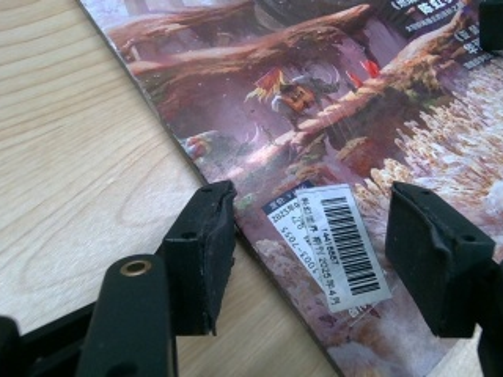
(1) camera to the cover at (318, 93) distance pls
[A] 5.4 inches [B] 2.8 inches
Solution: [A]
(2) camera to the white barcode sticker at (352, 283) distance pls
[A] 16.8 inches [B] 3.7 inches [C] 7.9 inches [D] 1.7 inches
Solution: [B]
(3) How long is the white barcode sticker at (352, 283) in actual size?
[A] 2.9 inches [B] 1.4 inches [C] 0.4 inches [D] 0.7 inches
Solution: [B]
